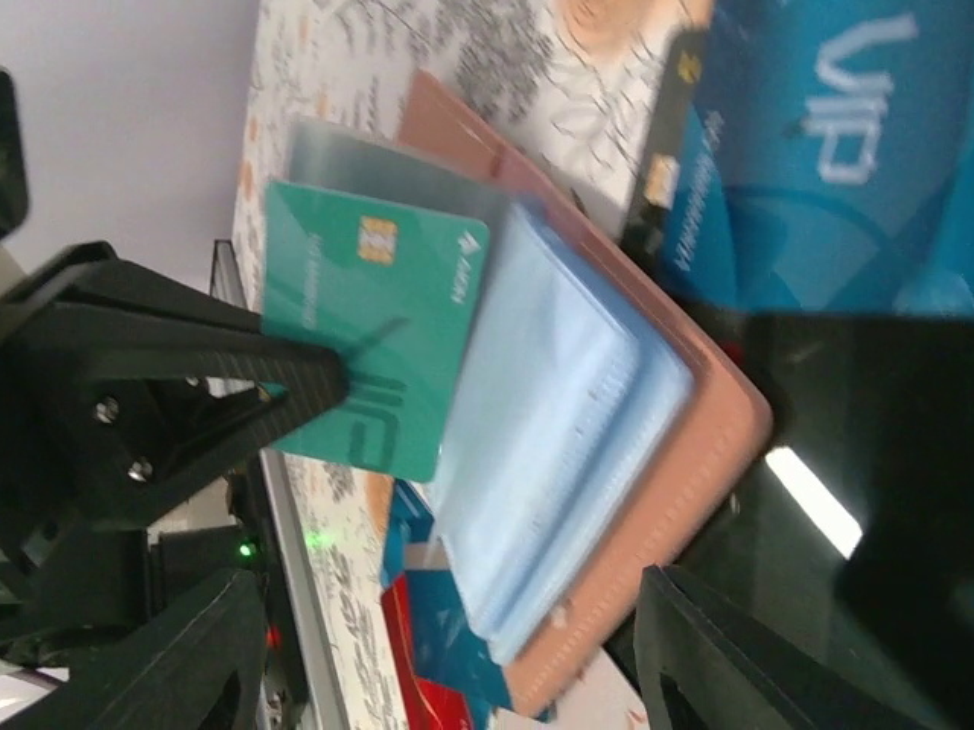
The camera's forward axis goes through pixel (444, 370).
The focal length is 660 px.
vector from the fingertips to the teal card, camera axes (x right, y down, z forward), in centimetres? -1.8, -6.0, 6.4
